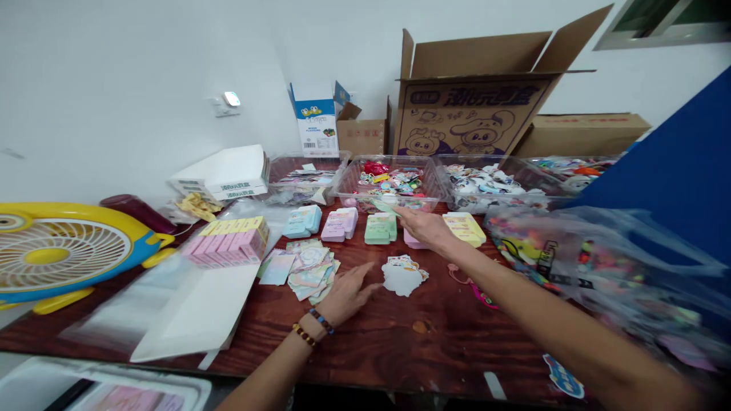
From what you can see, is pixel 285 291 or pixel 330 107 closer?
pixel 285 291

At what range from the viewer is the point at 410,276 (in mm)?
404

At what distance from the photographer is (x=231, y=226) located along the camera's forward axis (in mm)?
475

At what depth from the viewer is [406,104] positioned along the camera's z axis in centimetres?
76.1

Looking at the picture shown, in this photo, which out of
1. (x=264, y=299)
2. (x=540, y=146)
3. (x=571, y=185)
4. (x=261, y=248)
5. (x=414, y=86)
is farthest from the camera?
(x=540, y=146)

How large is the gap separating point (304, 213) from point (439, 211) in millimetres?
460

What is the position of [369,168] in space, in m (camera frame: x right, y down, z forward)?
(0.044, -0.233, 0.863)

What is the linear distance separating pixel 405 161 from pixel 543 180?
1.924 ft

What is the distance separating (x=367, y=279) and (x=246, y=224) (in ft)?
1.195

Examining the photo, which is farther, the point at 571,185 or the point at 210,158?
the point at 210,158

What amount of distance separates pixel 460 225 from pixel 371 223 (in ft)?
0.844

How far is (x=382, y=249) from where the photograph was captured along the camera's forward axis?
0.490 metres

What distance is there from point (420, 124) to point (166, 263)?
1110 millimetres

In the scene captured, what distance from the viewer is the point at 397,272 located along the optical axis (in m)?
0.414

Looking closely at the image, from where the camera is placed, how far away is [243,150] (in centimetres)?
69.7

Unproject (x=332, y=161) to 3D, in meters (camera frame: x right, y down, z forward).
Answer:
(-0.144, -0.303, 0.931)

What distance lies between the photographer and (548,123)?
789 millimetres

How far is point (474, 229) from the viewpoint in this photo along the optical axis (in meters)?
0.502

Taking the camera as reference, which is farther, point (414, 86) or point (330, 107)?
point (330, 107)

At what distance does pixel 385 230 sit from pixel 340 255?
0.508ft

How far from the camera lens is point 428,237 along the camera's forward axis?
12.33 inches

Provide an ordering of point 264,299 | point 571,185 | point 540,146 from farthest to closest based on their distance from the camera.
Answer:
1. point 540,146
2. point 571,185
3. point 264,299

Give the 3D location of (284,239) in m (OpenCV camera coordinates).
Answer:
(-0.228, 0.139, 0.536)
